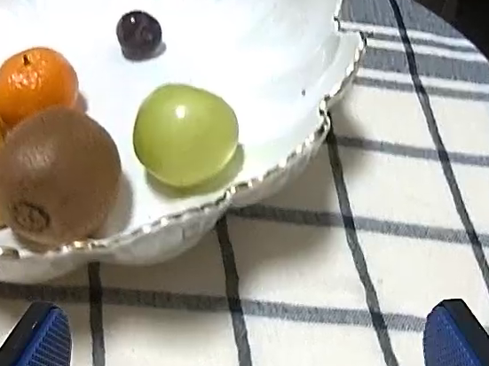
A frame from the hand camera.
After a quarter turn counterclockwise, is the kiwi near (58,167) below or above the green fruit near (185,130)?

below

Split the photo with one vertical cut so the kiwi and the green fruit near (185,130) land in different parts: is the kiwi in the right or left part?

left

